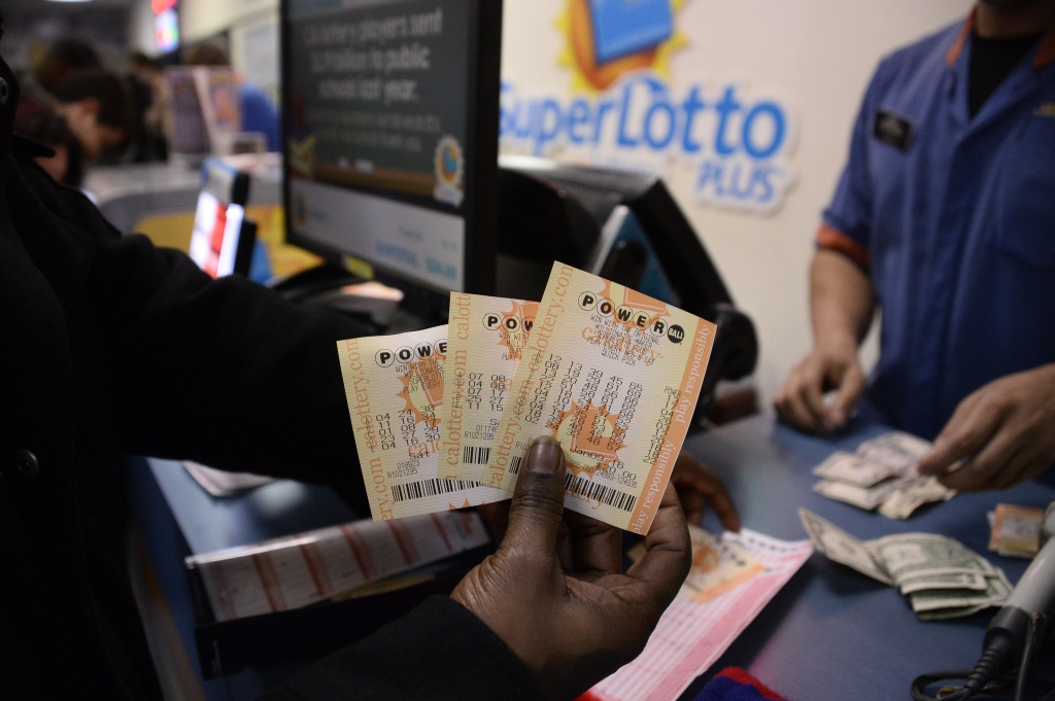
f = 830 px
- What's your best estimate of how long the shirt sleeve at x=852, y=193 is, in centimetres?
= 25.0
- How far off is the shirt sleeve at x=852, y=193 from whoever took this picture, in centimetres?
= 109.1
